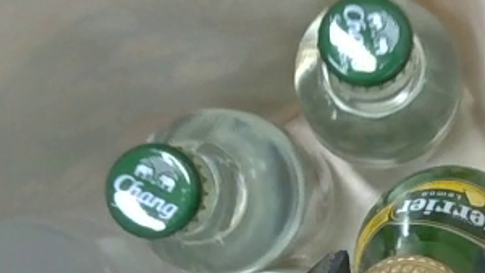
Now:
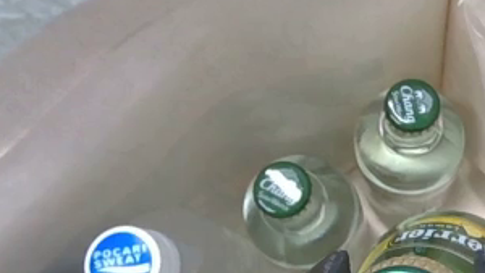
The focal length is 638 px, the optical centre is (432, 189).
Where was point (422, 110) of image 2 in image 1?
[382, 49]
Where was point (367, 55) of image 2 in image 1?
out of view
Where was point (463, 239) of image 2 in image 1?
moved
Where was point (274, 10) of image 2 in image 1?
out of view
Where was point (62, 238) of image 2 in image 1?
out of view
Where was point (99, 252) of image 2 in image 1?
out of view
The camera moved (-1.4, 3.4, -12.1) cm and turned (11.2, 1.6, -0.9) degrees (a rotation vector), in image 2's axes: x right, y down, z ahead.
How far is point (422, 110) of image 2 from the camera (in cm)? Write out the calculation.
In image 1: (382, 49)
Lens distortion: small
With the camera's turn undone = (382, 49) rotated by (-11.2, -1.6, 0.9) degrees = (367, 175)
Disparity in y = 175 - 110 = 65 px
Pixels from centre = 175 - 189 = -14 px
Depth = (focal length * move down - pixels from centre * move ahead) / disparity = (638 * 3.4 - (-14) * (-12.1)) / 65 = (2169.2 - 169.4) / 65 = 1999.8 / 65 = 30.8 cm
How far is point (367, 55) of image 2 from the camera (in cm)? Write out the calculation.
In image 1: out of view, so can't triangulate
Estimated depth: about 31.7 cm
